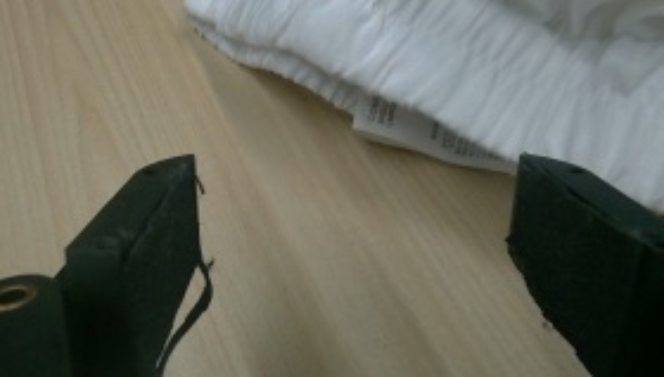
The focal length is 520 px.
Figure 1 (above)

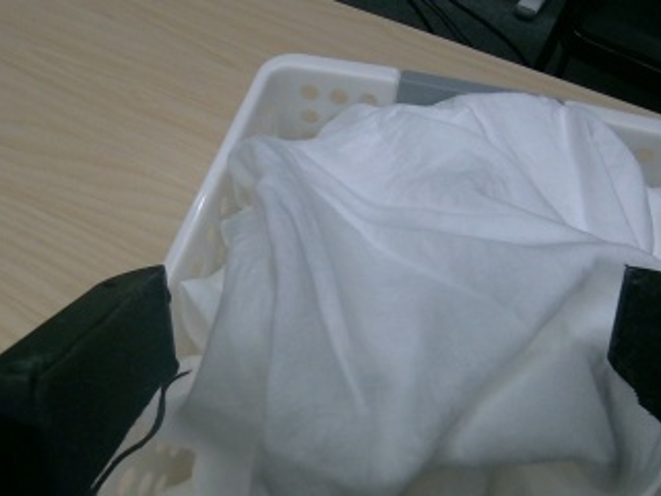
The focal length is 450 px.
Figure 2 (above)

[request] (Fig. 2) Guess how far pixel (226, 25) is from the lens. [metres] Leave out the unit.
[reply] 0.374
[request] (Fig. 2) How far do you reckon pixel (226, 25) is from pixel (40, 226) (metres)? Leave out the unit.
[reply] 0.216
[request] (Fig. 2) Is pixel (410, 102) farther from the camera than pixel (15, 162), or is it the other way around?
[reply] pixel (15, 162)
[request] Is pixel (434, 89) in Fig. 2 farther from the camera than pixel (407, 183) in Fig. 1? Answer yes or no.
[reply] Yes
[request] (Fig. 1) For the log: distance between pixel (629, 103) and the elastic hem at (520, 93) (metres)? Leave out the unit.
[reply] 0.024
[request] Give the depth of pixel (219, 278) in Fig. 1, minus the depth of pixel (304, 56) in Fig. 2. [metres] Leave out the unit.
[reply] -0.076
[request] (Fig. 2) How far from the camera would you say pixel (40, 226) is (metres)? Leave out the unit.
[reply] 0.274
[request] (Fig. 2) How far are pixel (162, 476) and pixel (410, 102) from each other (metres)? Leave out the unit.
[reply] 0.197
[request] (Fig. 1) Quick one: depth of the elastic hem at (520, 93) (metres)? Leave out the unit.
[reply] 0.131
